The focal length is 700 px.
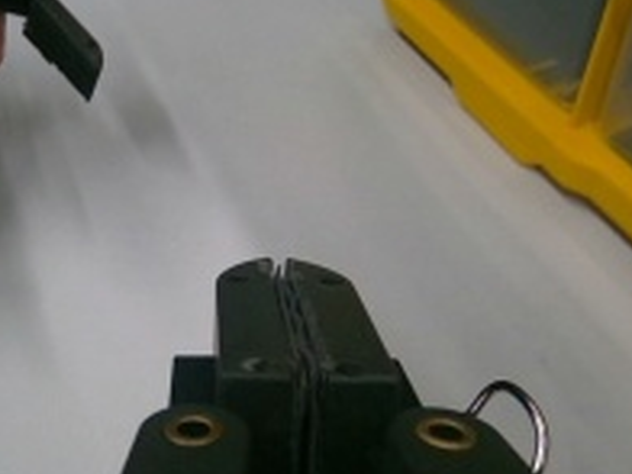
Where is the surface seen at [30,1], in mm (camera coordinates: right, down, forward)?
(-114, -94, 268)

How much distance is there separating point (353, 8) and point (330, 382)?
13.73 inches

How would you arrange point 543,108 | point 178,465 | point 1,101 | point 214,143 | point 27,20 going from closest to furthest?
point 178,465, point 27,20, point 543,108, point 214,143, point 1,101

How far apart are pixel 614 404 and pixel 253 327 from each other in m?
0.179

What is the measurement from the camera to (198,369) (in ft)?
0.307

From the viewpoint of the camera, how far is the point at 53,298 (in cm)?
26.8

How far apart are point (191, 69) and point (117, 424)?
204mm

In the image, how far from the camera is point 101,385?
241 millimetres

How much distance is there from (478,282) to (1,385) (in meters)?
0.179

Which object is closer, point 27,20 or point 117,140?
point 27,20

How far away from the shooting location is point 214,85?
1.169ft

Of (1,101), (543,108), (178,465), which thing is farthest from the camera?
(1,101)

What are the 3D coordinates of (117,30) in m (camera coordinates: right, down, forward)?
(-0.115, -0.119, 0.396)

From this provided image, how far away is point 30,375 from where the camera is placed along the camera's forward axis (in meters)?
0.244

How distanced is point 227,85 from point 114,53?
0.076 metres

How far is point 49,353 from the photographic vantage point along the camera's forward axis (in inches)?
9.86

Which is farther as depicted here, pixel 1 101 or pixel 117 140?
pixel 1 101

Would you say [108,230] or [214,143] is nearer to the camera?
[108,230]

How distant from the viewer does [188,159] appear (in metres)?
0.320

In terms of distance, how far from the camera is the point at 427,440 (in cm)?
7.4

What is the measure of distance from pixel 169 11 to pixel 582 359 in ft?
0.960

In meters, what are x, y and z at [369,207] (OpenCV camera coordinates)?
(0.020, -0.012, 0.295)

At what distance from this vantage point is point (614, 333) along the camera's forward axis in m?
0.253
